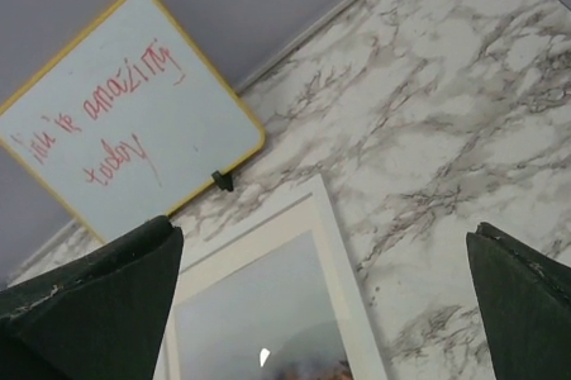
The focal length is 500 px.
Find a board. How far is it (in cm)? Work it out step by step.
Position in the image: (127, 123)
Endpoints: (62, 51), (187, 201)
Apparent span = √((187 - 62)² + (201 - 51)²) = 195 px
Actual span ≈ 28.2 cm
Depth = focal length · actual span / apparent span = 500 · 28.2 / 195 = 72.3 cm
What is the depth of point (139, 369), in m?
0.133
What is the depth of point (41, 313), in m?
0.086
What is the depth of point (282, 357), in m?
0.616
